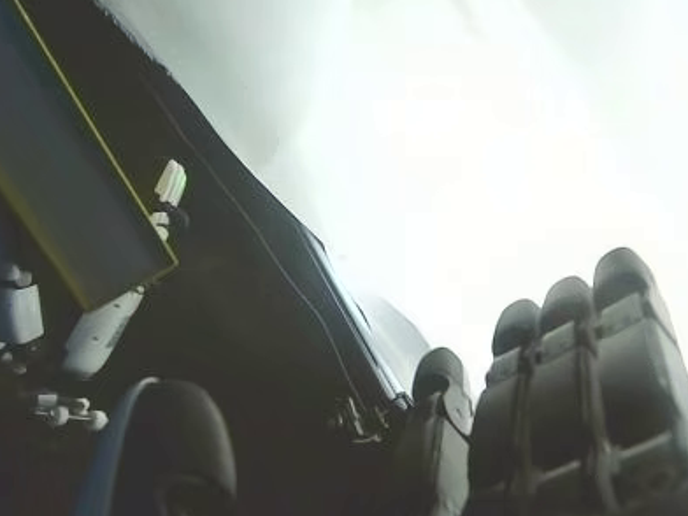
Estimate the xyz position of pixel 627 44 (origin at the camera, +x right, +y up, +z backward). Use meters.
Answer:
(0.135, 0.103, -0.252)

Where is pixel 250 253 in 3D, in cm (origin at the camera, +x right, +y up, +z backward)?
(-8.3, 0.3, -52.7)

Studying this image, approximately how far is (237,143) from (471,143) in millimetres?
192

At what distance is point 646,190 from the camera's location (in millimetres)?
286

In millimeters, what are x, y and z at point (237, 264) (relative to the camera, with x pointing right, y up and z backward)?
(-93, -7, -524)

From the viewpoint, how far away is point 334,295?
54.7cm

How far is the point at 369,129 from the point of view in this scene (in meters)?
0.38

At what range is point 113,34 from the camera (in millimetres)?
468

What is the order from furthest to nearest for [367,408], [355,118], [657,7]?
[367,408] > [355,118] > [657,7]

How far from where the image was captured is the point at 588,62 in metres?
0.27

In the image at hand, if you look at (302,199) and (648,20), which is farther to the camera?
(302,199)

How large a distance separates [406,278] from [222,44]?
0.706 feet

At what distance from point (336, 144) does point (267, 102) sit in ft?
0.19

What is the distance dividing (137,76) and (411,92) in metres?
0.25

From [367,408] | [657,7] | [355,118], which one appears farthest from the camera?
[367,408]

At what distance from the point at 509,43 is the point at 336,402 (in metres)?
0.35

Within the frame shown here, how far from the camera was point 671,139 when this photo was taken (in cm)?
26.4

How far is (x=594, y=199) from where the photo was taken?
308 millimetres

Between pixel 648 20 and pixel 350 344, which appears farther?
pixel 350 344

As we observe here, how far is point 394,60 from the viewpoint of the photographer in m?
0.33

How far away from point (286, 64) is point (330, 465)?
1.136 ft

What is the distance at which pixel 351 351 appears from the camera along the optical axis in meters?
0.54

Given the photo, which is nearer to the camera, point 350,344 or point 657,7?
point 657,7
